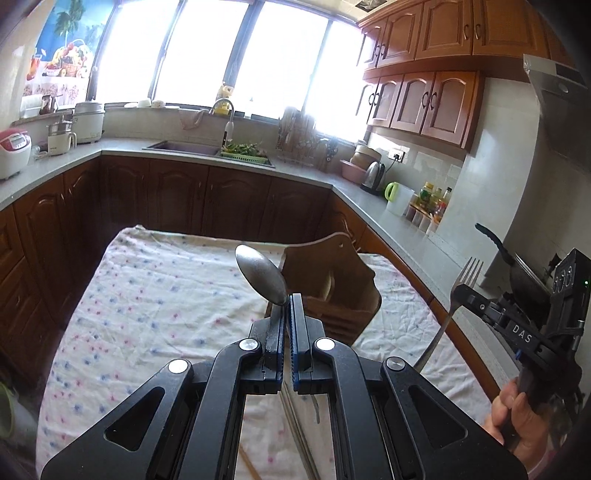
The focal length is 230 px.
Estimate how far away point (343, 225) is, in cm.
113.2
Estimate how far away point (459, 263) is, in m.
0.739
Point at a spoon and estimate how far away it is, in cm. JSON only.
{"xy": [257, 268], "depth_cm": 10.2}
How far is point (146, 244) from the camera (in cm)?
45.3
